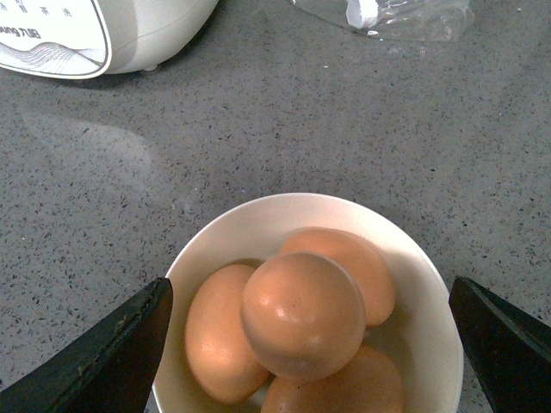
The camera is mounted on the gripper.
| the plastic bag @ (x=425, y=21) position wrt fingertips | right by 12 centimeters, up by 6 centimeters, forward by 27 centimeters |
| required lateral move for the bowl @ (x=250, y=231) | left |
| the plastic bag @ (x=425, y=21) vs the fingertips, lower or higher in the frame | higher |
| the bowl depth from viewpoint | 16 centimeters |
